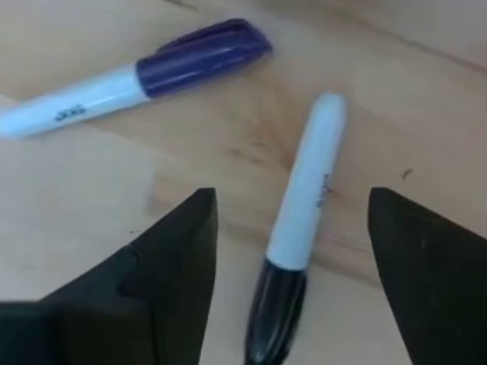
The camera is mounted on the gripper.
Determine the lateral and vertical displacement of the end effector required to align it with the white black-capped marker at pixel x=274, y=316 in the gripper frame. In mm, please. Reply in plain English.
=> 3 mm left and 44 mm down in the gripper's frame.
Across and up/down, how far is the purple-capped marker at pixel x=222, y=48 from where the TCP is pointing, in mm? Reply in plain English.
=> The offset is 18 mm left and 31 mm up.
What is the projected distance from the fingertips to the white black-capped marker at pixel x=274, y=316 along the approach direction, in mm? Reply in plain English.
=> Roughly 9 mm.
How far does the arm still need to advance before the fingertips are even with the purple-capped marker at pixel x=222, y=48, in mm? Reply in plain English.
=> Still 30 mm.
